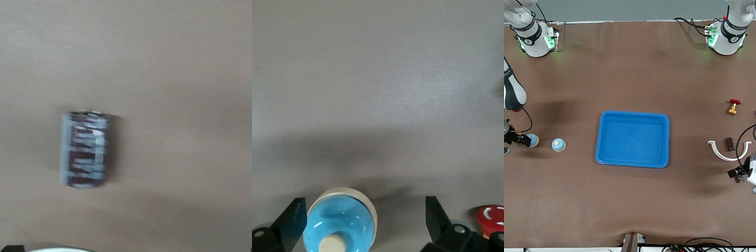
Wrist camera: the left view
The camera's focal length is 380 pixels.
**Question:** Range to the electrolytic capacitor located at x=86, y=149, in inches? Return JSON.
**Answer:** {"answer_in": 10}

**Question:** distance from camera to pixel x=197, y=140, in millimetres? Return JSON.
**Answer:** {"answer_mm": 260}

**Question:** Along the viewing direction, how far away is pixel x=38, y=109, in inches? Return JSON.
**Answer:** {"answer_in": 11}

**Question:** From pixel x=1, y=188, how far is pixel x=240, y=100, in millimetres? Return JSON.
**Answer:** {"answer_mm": 180}

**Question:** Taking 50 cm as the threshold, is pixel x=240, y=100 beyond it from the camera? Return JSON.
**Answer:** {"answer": false}

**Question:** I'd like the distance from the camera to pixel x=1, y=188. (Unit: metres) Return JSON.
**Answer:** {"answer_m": 0.28}

